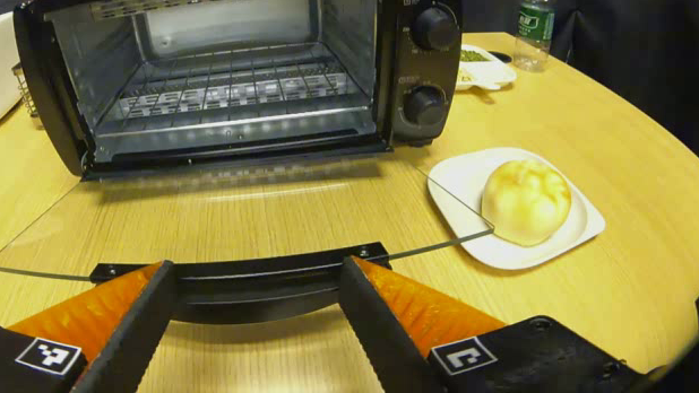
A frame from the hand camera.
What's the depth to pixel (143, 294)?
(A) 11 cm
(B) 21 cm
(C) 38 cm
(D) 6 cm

A

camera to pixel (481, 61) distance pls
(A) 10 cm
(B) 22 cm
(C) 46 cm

C

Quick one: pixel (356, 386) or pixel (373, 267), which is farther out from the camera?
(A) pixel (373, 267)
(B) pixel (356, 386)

B

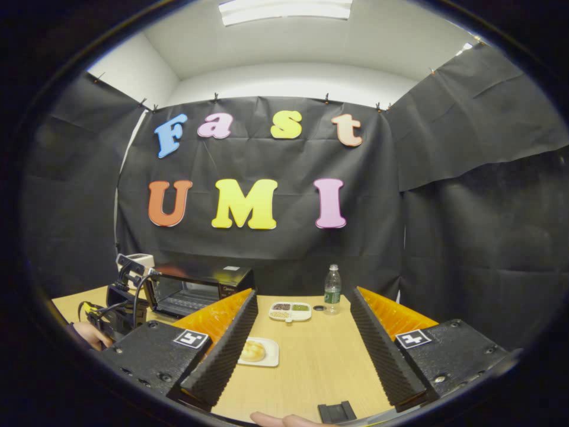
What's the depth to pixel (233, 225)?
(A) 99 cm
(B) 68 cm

A

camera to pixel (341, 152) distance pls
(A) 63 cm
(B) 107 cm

B

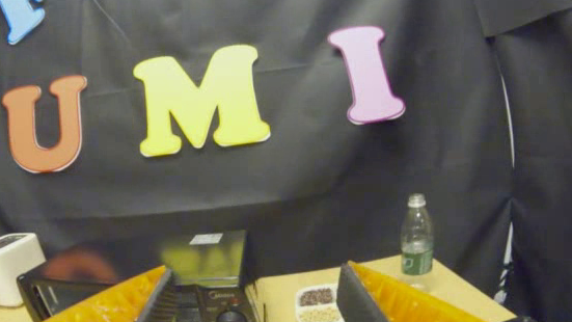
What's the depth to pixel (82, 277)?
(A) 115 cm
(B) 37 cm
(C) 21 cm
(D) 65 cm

B

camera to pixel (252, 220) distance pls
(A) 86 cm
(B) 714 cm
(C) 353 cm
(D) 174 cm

A

